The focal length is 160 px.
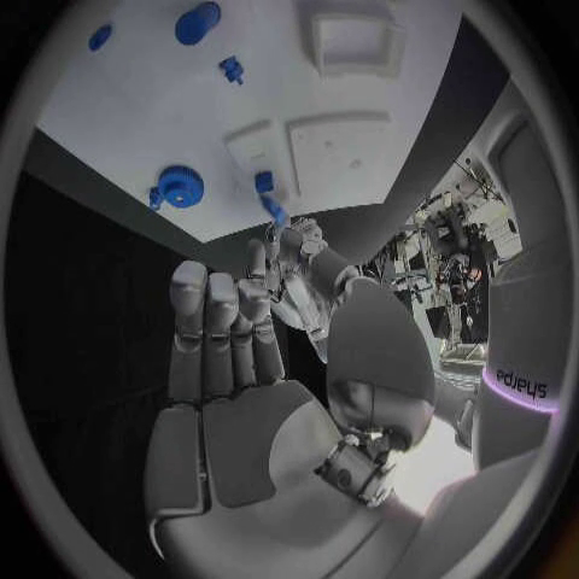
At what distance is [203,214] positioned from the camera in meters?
0.25

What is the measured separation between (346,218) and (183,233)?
1.165ft

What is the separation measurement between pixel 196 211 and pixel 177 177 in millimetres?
90

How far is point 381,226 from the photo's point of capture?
14.10 inches

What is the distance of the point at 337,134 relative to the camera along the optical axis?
5.45 inches

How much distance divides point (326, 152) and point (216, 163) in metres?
0.13

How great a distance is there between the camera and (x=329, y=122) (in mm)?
127

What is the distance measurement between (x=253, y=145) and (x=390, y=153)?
0.17 meters

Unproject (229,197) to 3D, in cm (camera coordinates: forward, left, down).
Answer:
(22.8, 8.5, -11.4)

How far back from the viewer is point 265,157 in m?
0.17

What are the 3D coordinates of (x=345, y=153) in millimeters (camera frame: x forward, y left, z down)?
(163, -73, -131)

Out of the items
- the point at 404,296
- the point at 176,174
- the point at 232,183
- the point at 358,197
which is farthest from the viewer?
the point at 404,296

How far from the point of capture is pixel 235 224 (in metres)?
0.30

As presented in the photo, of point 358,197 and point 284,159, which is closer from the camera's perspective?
point 284,159

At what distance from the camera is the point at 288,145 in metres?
0.16

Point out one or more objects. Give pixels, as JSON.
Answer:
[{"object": "white task board", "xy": [157, 138]}, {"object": "black counter", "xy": [86, 278]}, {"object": "larger blue cylinder", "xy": [198, 22]}, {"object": "raised white rectangular block", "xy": [354, 40]}]

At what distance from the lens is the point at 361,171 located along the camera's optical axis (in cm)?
19.2

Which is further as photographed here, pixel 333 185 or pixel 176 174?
pixel 333 185
